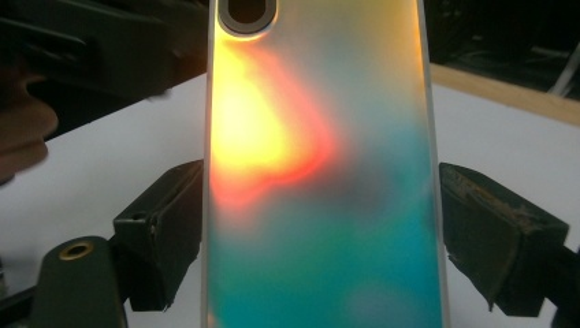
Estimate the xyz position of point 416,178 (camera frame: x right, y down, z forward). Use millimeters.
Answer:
(33, 4, 78)

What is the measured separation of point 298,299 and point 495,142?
32.8 cm

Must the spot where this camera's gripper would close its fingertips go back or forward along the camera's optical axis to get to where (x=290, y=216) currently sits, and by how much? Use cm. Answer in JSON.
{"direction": "back", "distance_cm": 3.6}

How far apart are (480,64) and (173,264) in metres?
2.053

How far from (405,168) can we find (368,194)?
0.040ft

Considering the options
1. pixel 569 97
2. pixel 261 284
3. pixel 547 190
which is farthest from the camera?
pixel 569 97

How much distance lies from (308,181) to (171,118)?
0.373m

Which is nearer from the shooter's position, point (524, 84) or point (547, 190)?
point (547, 190)

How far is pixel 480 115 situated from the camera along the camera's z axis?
1.153 ft

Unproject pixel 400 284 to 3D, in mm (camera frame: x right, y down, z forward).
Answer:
(28, 31, 75)

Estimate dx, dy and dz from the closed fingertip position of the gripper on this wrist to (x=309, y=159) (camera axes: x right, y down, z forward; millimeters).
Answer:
(-3, -8, -34)

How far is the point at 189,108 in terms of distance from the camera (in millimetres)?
419

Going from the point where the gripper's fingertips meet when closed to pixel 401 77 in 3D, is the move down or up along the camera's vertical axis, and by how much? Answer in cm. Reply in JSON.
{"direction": "up", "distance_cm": 3.0}

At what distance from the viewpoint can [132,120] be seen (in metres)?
0.408

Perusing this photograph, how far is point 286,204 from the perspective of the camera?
0.077 metres

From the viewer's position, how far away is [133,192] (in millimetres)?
308

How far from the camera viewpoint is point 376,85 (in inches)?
3.19

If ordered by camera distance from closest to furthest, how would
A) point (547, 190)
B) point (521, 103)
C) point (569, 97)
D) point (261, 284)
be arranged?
1. point (261, 284)
2. point (547, 190)
3. point (521, 103)
4. point (569, 97)

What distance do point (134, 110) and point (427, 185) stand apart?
1.462 feet

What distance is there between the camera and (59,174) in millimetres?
338

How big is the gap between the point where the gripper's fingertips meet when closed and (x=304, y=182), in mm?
35

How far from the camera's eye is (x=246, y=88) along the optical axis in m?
0.081

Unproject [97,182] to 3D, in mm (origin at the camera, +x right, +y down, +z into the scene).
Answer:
(-209, 21, 323)

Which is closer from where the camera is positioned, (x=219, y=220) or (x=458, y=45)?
(x=219, y=220)

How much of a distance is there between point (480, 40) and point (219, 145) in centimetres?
218.2

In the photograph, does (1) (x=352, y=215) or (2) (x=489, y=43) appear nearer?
(1) (x=352, y=215)

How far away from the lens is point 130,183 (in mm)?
318
